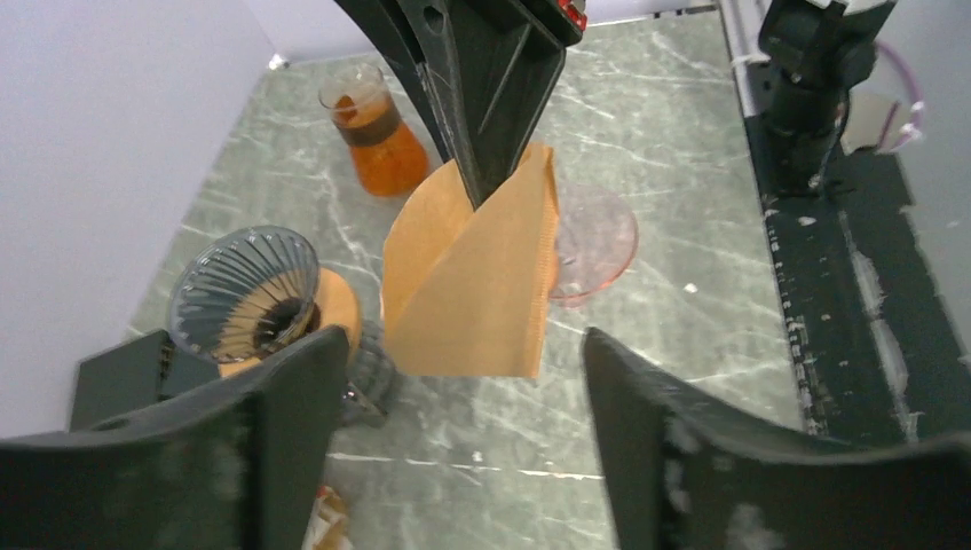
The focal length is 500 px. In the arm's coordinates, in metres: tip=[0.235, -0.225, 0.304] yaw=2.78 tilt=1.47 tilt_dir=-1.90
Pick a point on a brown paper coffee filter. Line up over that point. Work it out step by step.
Brown paper coffee filter: at (470, 260)
Where the gripper would land: (571, 500)
Error right in the image ≈ -0.006 m
Error up in the image ≈ 0.044 m
Image right, in the arm's axes = (cos(yaw), sin(yaw)) = (cos(2.78), sin(2.78)) = (-0.935, 0.354)
Image up, in the arm's axes = (-sin(yaw), cos(yaw)) = (-0.354, -0.935)
Move = error right * image right + error up * image up = -0.006 * (-0.935, 0.354) + 0.044 * (-0.354, -0.935) = (-0.010, -0.043) m
Target = tip + move = (0.235, -0.225) + (-0.010, -0.043) = (0.225, -0.268) m
Distance to move = sqrt((-0.010)^2 + (-0.043)^2) = 0.044 m
Lined up before moving (within 0.02 m)? 0.044 >= 0.02, so no
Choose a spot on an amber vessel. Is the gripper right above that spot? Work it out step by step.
Amber vessel: at (389, 155)
Where the gripper would land: (571, 500)
Error right in the image ≈ -0.166 m
Error up in the image ≈ 0.355 m
Image right, in the arm's axes = (cos(yaw), sin(yaw)) = (cos(2.78), sin(2.78)) = (-0.935, 0.354)
Image up, in the arm's axes = (-sin(yaw), cos(yaw)) = (-0.354, -0.935)
Move = error right * image right + error up * image up = -0.166 * (-0.935, 0.354) + 0.355 * (-0.354, -0.935) = (0.030, -0.391) m
Target = tip + move = (0.235, -0.225) + (0.030, -0.391) = (0.265, -0.616) m
Distance to move = sqrt(0.030^2 + (-0.391)^2) = 0.392 m
Lined up (within 0.02 m)? 0.392 >= 0.02, so no
